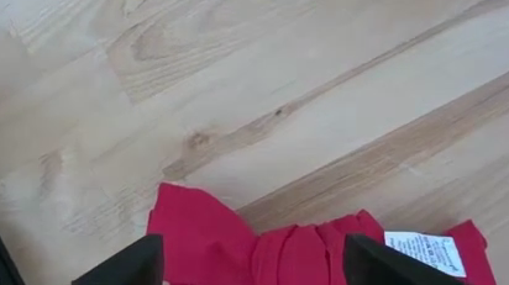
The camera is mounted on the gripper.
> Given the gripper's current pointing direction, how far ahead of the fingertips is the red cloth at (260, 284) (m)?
around 0.095 metres
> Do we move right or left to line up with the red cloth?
right
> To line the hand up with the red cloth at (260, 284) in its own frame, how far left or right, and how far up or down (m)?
right 0.011 metres, down 0.073 metres
